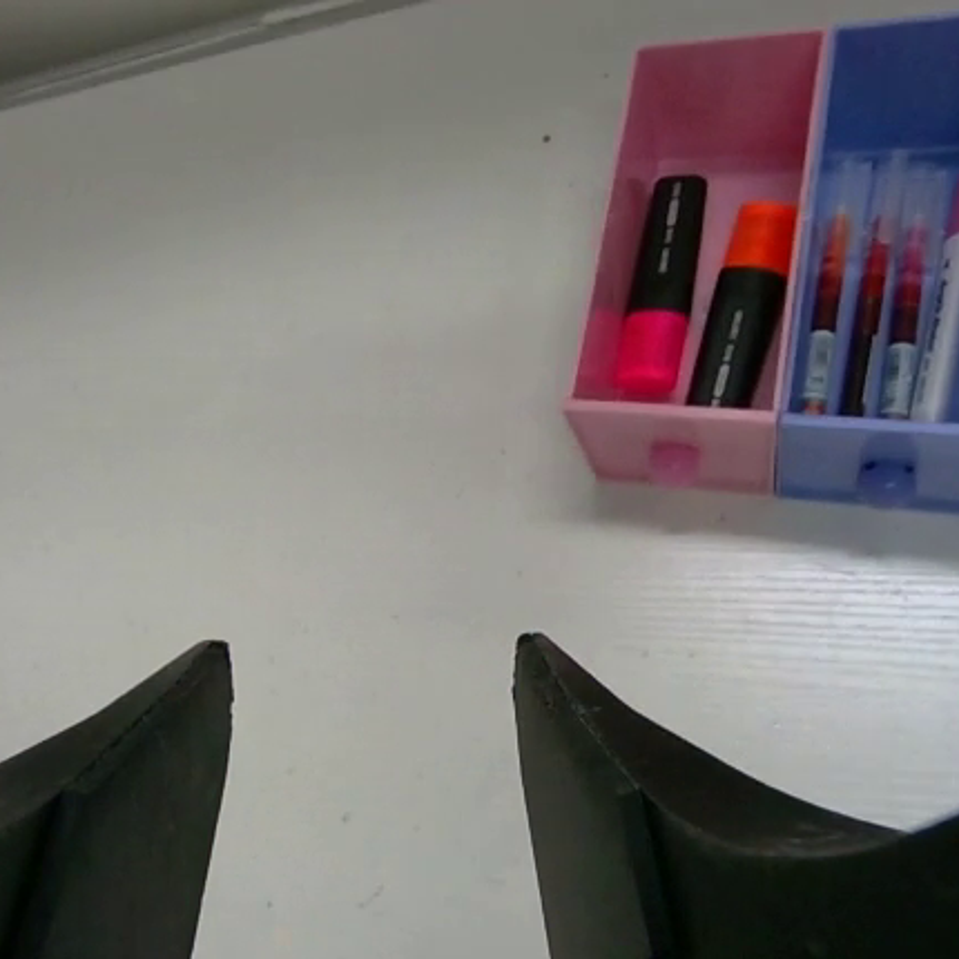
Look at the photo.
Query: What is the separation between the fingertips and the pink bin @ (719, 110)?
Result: 0.333 m
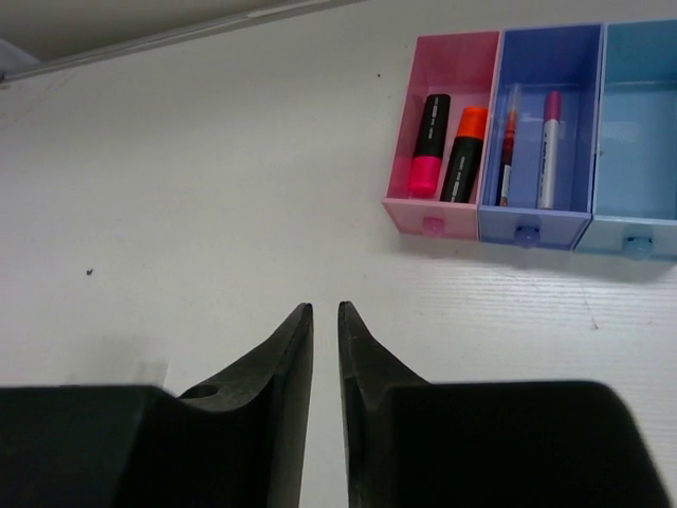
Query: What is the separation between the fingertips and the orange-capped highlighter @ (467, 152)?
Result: 0.280 m
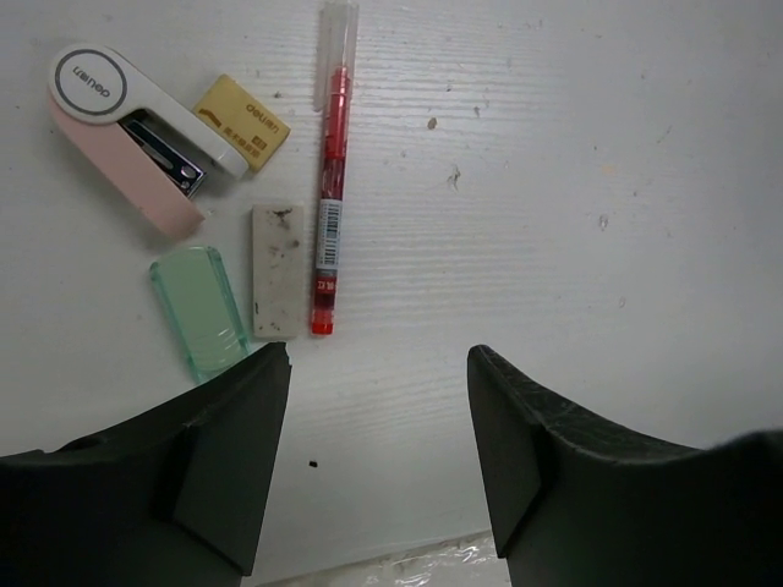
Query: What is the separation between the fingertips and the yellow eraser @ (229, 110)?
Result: 0.112 m
